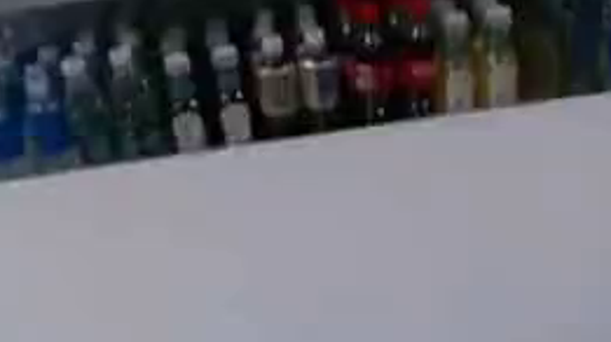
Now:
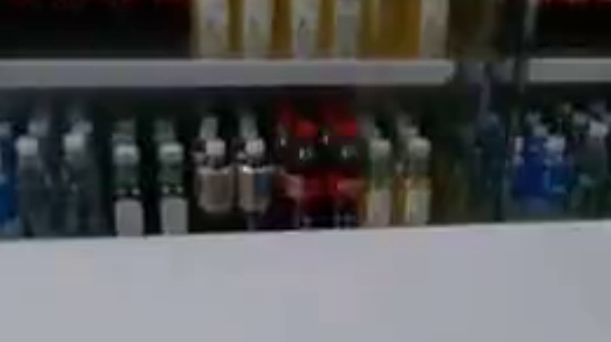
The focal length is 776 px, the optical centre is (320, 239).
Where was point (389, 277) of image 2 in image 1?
[466, 179]
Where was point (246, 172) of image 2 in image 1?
[309, 67]
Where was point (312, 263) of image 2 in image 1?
[367, 171]
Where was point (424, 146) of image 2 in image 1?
[505, 14]
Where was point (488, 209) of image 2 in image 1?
[585, 78]
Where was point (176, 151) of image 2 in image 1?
[230, 53]
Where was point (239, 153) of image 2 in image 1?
[299, 47]
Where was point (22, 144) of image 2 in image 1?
[68, 66]
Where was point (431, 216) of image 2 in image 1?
[520, 93]
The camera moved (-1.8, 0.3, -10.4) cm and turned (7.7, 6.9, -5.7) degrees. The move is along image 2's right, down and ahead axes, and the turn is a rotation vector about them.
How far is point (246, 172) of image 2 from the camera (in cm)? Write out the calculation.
Match in image 1: (309, 67)
Lens distortion: small
With the camera's turn undone = (309, 67) rotated by (-7.7, -6.9, 5.7) degrees = (228, 168)
Parallax in x = 228 − 246 = -18 px
Pixels from centre = 228 − 320 = -92 px
Depth = (focal length × move right − pixels from centre × move ahead) / parallax = (776 × (-1.8) − (-92) × (-10.4)) / (-18) = (-1396.8 − 956.8) / (-18) = -2353.6 / (-18) = 130.8 cm
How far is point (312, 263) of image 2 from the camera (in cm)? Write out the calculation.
Match in image 1: (367, 171)
Lens distortion: small
With the camera's turn undone = (367, 171) rotated by (-7.7, -6.9, 5.7) degrees = (275, 276)
Parallax in x = 275 − 312 = -37 px
Pixels from centre = 275 − 320 = -45 px
Depth = (focal length × move right − pixels from centre × move ahead) / parallax = (776 × (-1.8) − (-45) × (-10.4)) / (-37) = (-1396.8 − 468) / (-37) = -1864.8 / (-37) = 50.4 cm
